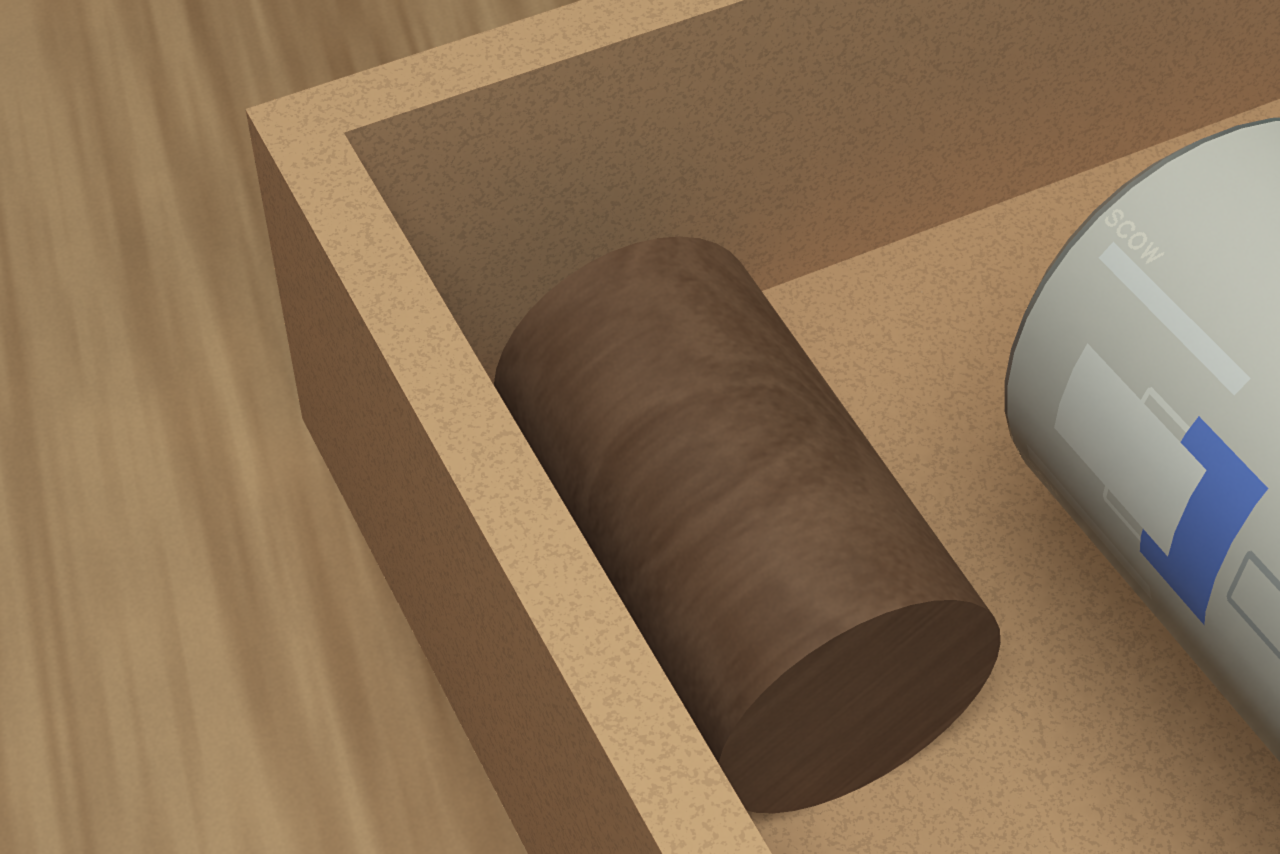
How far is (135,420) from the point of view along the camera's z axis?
1.360ft

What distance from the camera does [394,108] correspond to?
35.6 cm

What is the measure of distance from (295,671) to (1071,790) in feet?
0.415

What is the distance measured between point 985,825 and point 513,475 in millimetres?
101

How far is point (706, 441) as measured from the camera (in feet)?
1.135

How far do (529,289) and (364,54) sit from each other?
0.331 ft

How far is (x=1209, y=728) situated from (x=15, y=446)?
21.1cm

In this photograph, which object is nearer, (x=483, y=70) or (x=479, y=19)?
(x=483, y=70)

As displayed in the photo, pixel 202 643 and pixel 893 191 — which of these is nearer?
pixel 202 643

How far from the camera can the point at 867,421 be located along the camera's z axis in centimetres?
40.9

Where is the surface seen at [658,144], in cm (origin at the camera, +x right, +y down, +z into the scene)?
(0.3, -4.7, 38.7)

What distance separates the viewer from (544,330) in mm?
368

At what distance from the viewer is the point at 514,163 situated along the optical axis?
0.375m

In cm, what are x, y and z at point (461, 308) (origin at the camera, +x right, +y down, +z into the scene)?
(-3.0, -2.0, 39.4)

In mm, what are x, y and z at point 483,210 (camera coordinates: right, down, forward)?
(-26, -36, 379)

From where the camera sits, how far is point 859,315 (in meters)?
0.425

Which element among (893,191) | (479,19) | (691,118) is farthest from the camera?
(479,19)

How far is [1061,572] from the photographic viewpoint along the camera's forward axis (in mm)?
388

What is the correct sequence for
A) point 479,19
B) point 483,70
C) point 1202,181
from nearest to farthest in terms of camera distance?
point 1202,181 < point 483,70 < point 479,19

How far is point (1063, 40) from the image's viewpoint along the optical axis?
0.417 m

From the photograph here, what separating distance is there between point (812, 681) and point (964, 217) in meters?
0.140

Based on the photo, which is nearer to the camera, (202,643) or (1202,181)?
(1202,181)

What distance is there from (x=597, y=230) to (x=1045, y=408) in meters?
0.107
